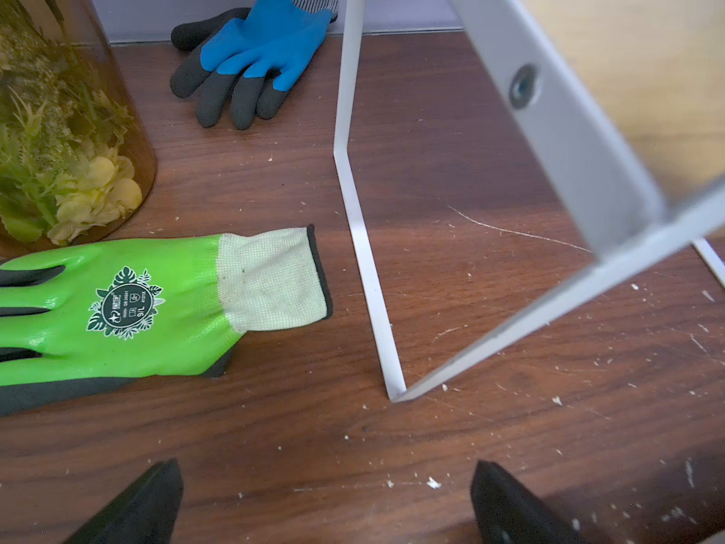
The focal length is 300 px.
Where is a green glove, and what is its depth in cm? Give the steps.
Position in the image: (81, 320)
Endpoints: (93, 244), (120, 386)
Apparent span = sqrt((120 - 93)^2 + (386 - 244)^2) = 145 px
Physical span ≈ 9.2 cm
Distance = focal length * physical span / apparent span = 300 * 9.2 / 145 = 19.0 cm
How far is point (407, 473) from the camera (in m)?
0.172
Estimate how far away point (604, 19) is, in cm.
6.7
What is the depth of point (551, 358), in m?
0.207
